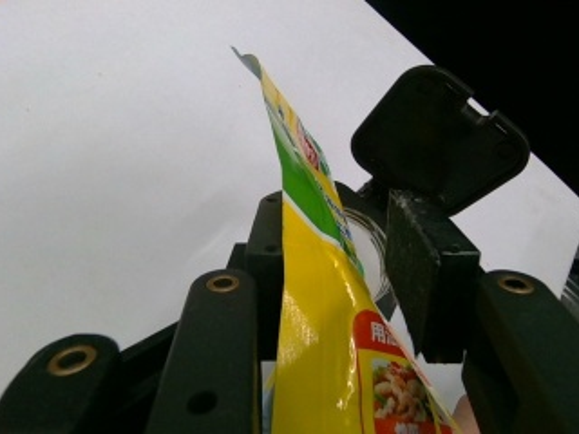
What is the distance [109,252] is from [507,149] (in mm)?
233

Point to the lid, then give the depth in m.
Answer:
(440, 136), 0.189 m

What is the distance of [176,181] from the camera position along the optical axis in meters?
0.284

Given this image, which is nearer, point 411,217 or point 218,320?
point 218,320

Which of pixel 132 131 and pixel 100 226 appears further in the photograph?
pixel 132 131

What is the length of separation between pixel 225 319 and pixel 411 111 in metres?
0.156

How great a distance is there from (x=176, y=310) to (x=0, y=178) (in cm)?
13.5

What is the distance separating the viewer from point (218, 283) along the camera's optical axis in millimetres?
78

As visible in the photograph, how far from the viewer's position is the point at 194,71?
327 mm

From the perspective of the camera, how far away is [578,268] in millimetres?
1143

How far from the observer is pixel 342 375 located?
2.88 inches

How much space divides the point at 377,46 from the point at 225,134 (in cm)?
21.3

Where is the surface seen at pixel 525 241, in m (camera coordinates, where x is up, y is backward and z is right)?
(-0.024, -0.372, 0.230)

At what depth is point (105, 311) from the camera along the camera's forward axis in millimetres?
238

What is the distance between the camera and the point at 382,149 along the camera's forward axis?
20.9 centimetres

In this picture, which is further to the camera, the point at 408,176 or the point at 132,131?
the point at 132,131

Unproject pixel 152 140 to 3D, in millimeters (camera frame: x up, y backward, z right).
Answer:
(56, -291, -100)

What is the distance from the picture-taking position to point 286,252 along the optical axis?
87 mm

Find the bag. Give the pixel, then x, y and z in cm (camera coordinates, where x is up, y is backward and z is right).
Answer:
(319,306), at (-1.9, -8.2, 0.6)
